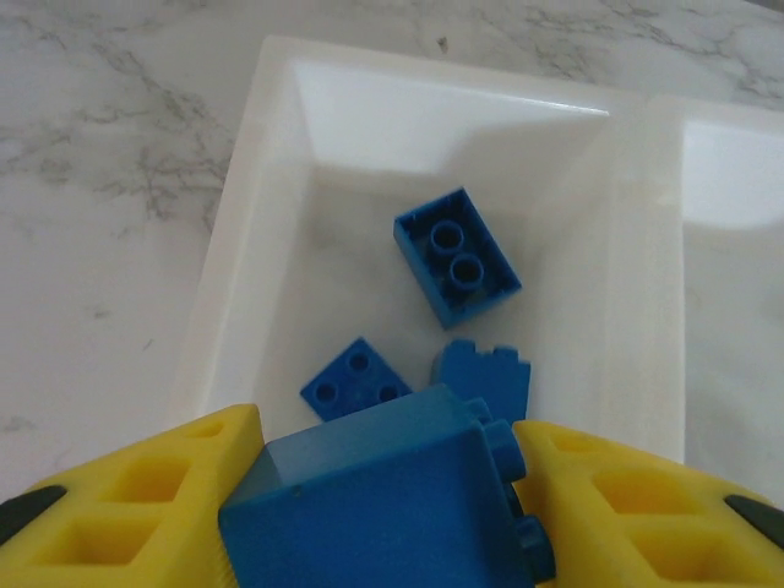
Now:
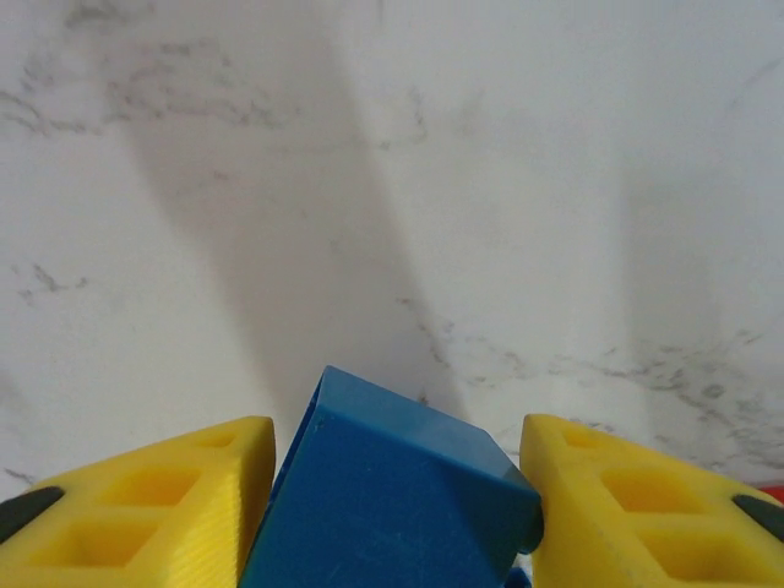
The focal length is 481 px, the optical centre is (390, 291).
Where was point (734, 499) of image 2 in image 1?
on the gripper
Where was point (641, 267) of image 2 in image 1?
out of view
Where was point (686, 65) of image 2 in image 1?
out of view
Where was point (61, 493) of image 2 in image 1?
on the gripper
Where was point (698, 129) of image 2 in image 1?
out of view
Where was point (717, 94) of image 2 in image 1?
out of view
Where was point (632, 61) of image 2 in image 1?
out of view
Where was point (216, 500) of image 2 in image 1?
on the gripper
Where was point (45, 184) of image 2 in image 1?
out of view
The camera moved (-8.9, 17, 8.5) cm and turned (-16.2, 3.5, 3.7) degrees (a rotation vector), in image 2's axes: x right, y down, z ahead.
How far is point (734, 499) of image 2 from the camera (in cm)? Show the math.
In image 1: it moves with the camera, so can't triangulate
Depth by eye ≈ 6.3 cm
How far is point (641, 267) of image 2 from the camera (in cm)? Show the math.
In image 1: out of view, so can't triangulate
Depth by eye ≈ 12.3 cm
